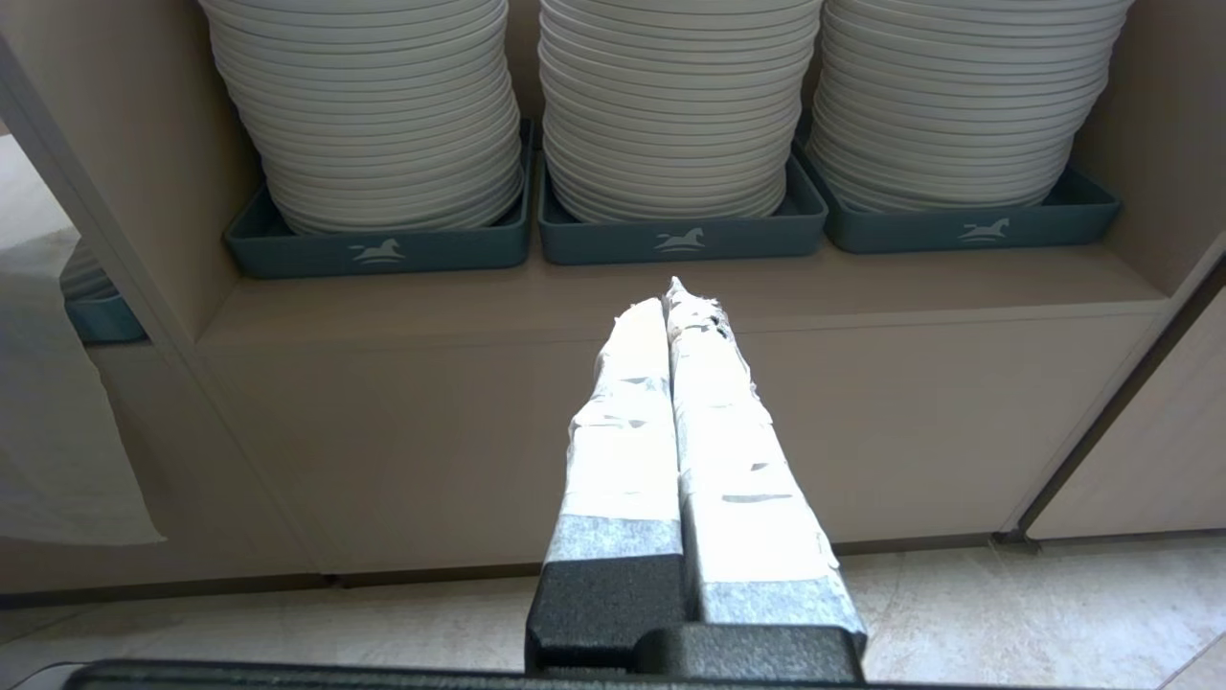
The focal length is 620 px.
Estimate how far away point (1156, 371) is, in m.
0.545
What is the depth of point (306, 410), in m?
0.520
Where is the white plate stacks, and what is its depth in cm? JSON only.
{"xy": [670, 106], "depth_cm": 46.7}
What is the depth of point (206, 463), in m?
0.558
